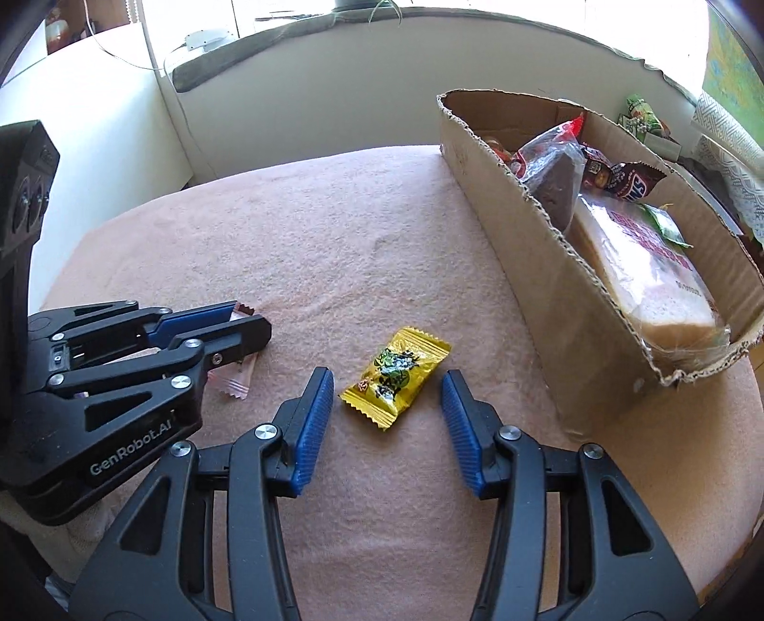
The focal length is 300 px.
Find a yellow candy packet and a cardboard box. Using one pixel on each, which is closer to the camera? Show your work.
Yellow candy packet: at (394, 378), depth: about 11.7 cm
Cardboard box: at (598, 365), depth: about 7.2 cm
Compare the depths: 7.2 < 11.7
Closer: cardboard box
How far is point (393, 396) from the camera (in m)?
0.11
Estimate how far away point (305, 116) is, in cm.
55.4
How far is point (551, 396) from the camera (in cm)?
10.9
